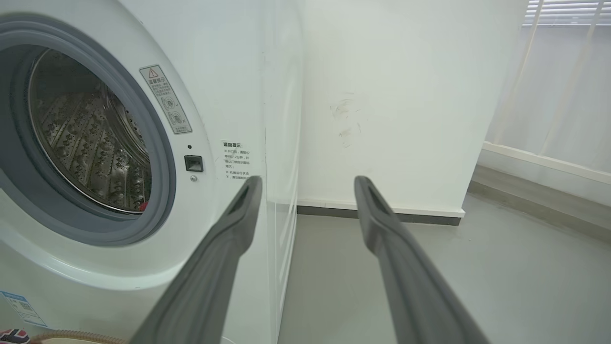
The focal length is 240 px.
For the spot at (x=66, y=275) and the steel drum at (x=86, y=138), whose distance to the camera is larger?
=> The more distant is the steel drum at (x=86, y=138).
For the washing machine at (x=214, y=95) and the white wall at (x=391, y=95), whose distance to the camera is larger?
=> The more distant is the white wall.
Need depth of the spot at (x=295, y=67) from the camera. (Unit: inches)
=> That's 18.5 inches.
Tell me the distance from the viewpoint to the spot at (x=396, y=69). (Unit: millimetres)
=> Roughly 781 millimetres.
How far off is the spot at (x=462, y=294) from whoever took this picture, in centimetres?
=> I'd say 66.5 centimetres.
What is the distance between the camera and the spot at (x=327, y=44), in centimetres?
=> The depth is 77.2 centimetres.
